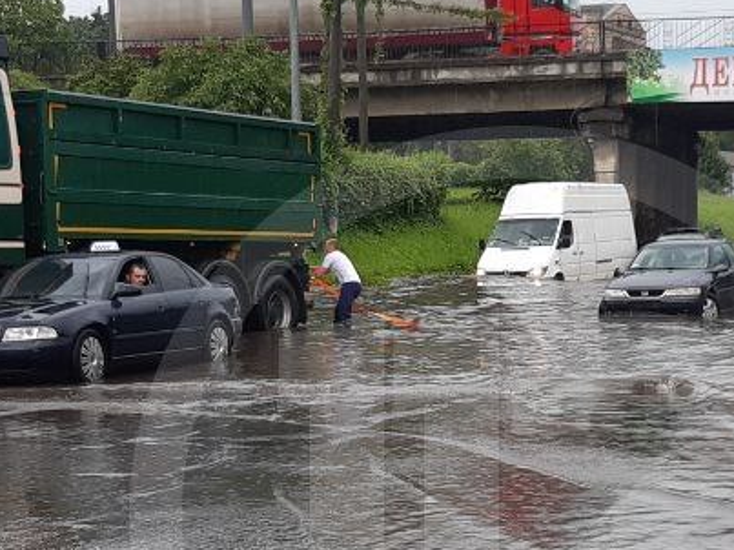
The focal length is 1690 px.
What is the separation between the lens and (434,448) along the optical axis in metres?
12.4

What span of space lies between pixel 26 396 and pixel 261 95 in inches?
1049

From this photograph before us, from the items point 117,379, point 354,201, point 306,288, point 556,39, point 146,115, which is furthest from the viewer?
point 556,39

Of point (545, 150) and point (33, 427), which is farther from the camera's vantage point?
point (545, 150)

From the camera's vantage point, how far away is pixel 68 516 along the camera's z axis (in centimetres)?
978

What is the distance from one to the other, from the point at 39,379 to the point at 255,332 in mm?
6550

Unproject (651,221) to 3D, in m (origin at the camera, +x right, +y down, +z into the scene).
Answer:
(9.14, -1.74, 54.10)

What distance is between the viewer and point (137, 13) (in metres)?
53.3

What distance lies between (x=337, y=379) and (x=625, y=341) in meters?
5.35

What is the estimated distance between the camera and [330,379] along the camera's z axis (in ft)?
57.8

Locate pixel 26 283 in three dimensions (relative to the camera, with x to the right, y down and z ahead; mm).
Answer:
(-3533, 96, 18092)

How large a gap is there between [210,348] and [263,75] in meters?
23.7

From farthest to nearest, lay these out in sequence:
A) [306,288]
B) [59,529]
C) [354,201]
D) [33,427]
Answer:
[354,201] > [306,288] > [33,427] > [59,529]

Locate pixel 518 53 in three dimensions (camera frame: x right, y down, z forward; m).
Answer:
(4.50, -6.55, 50.36)

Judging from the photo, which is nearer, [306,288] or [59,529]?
[59,529]

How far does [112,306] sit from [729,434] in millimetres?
7333

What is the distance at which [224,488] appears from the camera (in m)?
10.6

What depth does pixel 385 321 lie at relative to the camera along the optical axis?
26420mm

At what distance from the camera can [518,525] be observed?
364 inches

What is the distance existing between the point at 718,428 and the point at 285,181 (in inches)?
493

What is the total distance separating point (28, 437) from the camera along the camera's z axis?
43.5 ft

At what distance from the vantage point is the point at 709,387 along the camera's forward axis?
53.3ft

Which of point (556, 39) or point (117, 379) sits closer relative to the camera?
point (117, 379)
